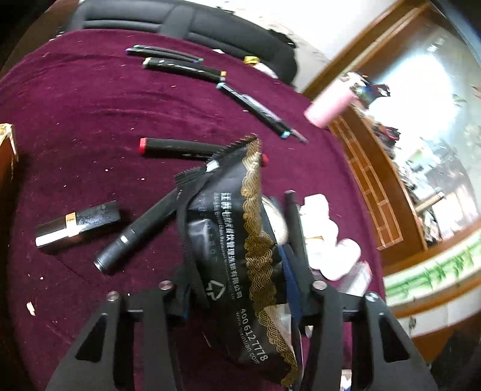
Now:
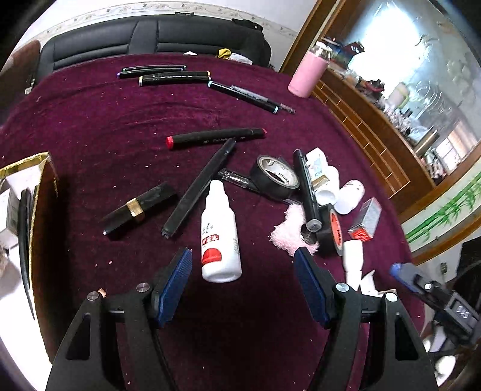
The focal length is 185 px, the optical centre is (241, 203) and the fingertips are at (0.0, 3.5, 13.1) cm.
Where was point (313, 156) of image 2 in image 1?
[312, 202]
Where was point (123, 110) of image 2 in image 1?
[112, 91]
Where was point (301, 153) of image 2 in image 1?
[299, 197]
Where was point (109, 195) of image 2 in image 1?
[57, 195]
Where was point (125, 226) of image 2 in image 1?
[59, 242]
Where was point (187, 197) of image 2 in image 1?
[135, 228]
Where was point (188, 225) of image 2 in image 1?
[131, 262]
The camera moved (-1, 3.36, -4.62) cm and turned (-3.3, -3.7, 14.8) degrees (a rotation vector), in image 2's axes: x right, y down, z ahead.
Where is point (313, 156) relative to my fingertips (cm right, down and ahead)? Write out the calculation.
Match in image 1: (312, 202)
Lens distortion: too large to triangulate
Depth: about 25.7 cm
Right of the camera: about 10.9 cm
Down from the camera: about -7.2 cm
Offset = (right, down, depth) - fingertips = (10.9, -7.2, 25.7) - (0.0, 3.5, 13.1) = (10.9, -10.7, 12.6) cm
Would closing now pinch that exact spot? no
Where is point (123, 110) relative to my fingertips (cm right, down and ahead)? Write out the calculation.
Match in image 1: (112, 91)
Lens distortion: too large to triangulate
Depth: about 21.1 cm
Right of the camera: about -17.9 cm
Down from the camera: about -14.1 cm
Offset = (right, down, depth) - fingertips = (-17.9, -14.1, 21.1) - (0.0, 3.5, 13.1) = (-17.9, -17.6, 8.0) cm
Would closing now pinch that exact spot? no
